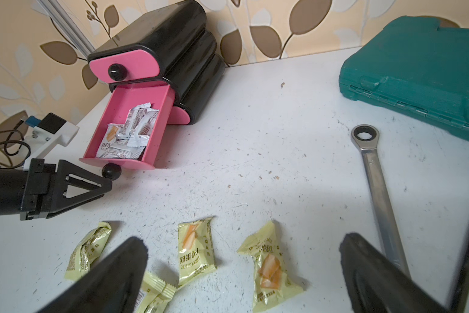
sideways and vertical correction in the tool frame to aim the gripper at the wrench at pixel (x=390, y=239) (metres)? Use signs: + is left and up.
[-0.161, -0.104]
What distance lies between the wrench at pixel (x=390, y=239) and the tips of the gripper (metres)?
0.210
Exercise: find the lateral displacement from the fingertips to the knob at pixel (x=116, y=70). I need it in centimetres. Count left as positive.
+23.7
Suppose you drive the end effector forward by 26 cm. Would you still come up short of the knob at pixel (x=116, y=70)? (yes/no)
Yes.
